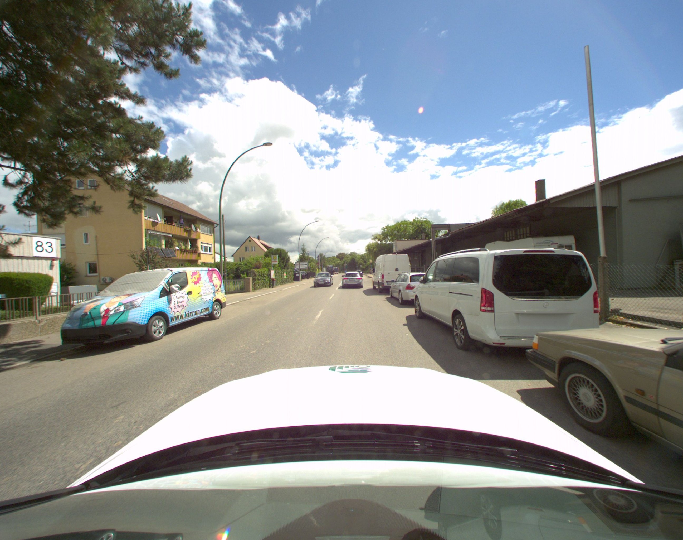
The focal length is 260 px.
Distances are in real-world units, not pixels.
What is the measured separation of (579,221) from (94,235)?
3838cm

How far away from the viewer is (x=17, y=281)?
14.0m

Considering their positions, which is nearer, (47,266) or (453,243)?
(47,266)

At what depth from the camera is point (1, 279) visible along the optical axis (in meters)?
13.7

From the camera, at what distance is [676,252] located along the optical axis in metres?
11.8

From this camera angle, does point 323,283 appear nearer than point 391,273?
No

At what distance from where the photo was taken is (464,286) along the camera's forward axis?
15.4ft

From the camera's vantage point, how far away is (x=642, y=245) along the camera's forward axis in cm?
1186

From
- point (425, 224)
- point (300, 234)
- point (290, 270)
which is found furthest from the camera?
point (425, 224)

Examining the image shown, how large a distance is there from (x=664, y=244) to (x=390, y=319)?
14.2m

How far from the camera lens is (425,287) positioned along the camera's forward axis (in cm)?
714

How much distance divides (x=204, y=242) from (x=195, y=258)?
3.98 metres

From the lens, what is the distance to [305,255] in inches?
2857

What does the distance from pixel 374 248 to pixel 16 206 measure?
72150 millimetres

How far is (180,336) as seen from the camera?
641 cm

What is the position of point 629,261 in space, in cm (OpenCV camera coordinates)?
(1316, -34, 1190)

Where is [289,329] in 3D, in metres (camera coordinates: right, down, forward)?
(-1.46, 1.57, 6.63)

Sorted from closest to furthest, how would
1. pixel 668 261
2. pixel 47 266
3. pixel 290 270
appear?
pixel 668 261 < pixel 47 266 < pixel 290 270

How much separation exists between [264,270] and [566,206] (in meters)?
22.9

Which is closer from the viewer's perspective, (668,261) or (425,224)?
(668,261)

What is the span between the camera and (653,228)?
1183 centimetres

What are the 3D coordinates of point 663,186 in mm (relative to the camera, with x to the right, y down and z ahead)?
(14662, -3746, 11812)

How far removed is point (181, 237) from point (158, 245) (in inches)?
218
